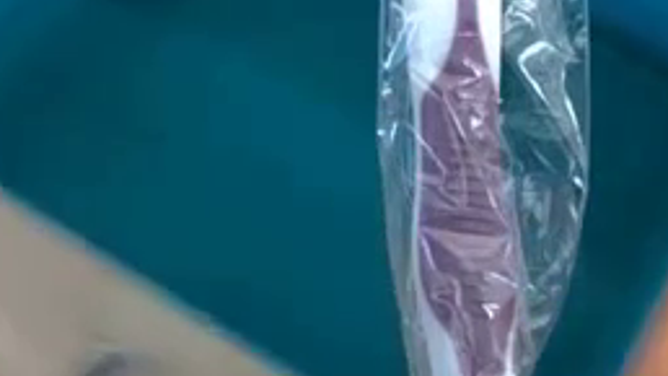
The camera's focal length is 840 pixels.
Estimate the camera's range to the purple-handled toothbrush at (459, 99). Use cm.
It's roughly 9.4 cm from the lens.
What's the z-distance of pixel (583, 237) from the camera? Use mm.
Pixel (583, 237) sits about 285 mm away.
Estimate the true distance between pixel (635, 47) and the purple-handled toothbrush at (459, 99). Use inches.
Estimated: 9.6 in.
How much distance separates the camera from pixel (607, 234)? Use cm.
Its depth is about 28.5 cm.
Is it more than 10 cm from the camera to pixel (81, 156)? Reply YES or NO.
YES
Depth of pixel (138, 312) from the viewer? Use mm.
It's roughly 287 mm from the lens.
